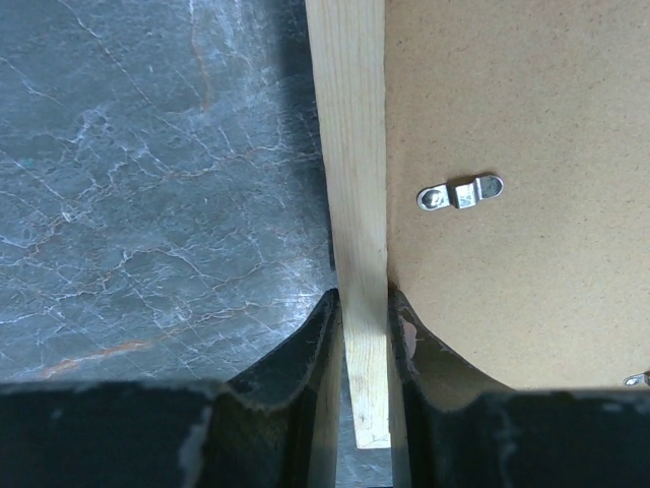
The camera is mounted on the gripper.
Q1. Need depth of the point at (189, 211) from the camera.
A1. 14 centimetres

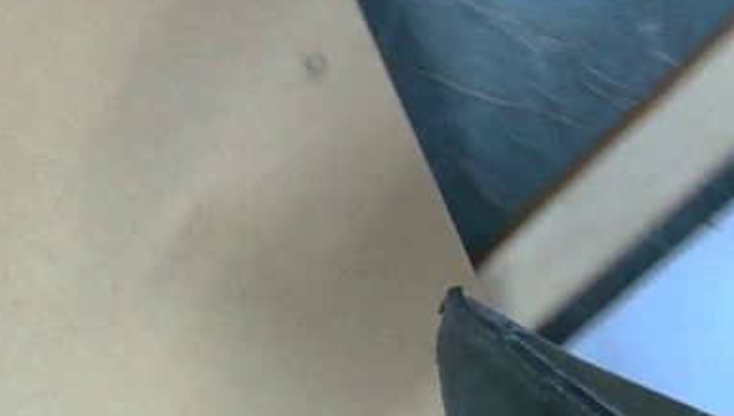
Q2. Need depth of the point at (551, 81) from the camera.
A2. 18 centimetres

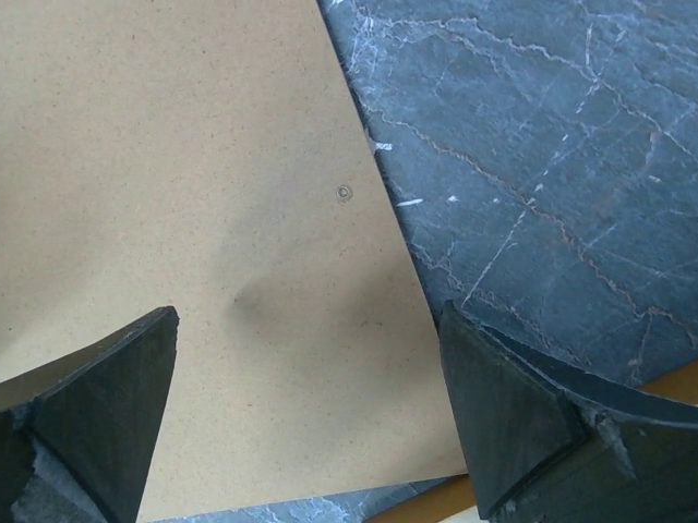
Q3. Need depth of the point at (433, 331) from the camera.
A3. 16 centimetres

